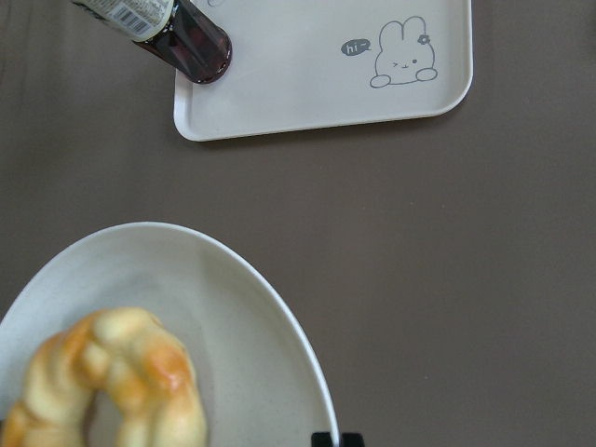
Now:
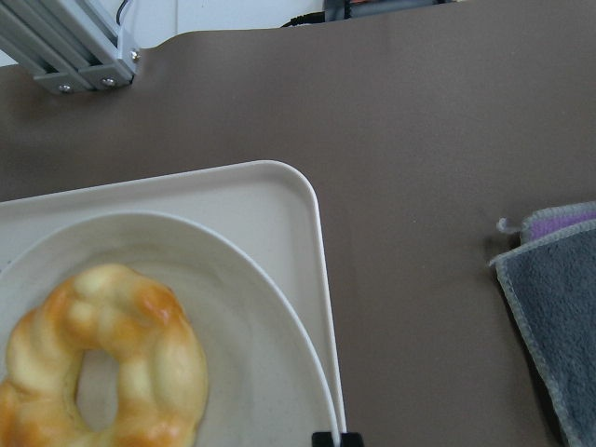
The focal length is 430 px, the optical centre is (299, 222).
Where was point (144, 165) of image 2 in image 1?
out of view
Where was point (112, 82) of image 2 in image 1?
out of view
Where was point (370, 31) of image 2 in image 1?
out of view
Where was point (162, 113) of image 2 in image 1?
out of view
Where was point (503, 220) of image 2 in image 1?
out of view
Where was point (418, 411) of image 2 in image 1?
[524, 39]
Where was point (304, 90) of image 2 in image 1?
out of view
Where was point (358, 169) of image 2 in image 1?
out of view
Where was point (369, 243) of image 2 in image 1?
out of view
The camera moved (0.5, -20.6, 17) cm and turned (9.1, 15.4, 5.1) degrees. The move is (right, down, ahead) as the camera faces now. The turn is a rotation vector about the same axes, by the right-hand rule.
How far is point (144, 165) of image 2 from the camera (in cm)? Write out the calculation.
In image 1: out of view, so can't triangulate
Estimated depth: about 30.2 cm
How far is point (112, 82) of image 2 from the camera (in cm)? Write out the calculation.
In image 1: out of view, so can't triangulate
Estimated depth: about 31.5 cm
